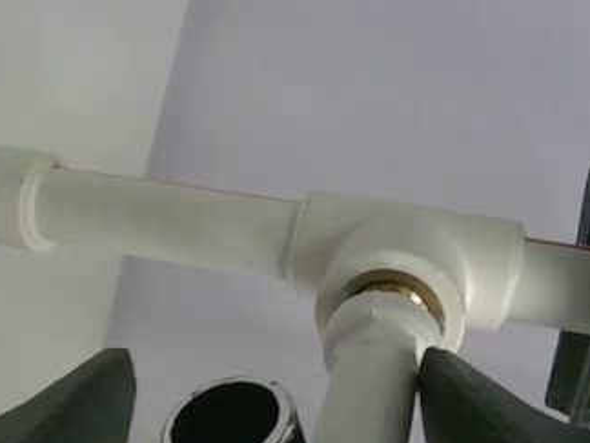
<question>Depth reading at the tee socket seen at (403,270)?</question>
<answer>~18 centimetres</answer>
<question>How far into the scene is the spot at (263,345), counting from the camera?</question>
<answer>~74 centimetres</answer>
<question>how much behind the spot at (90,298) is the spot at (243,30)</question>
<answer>~12 centimetres</answer>
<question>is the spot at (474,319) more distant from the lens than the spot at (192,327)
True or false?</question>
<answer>false</answer>
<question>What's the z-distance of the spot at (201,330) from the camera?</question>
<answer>~75 centimetres</answer>
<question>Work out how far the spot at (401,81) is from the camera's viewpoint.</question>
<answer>~79 centimetres</answer>
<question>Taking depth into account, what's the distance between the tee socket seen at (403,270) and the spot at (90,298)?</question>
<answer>~56 centimetres</answer>
